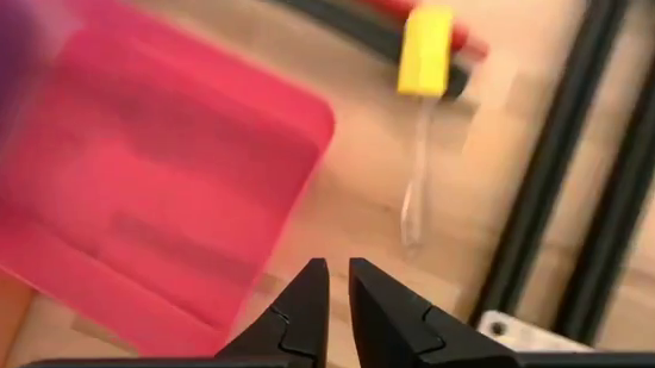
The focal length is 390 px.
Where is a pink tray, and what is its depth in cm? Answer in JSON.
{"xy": [132, 179], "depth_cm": 30.2}
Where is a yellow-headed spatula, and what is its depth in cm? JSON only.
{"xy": [425, 37], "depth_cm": 26.7}
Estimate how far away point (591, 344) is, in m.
0.249
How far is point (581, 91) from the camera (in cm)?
26.4
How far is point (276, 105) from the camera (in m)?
0.294
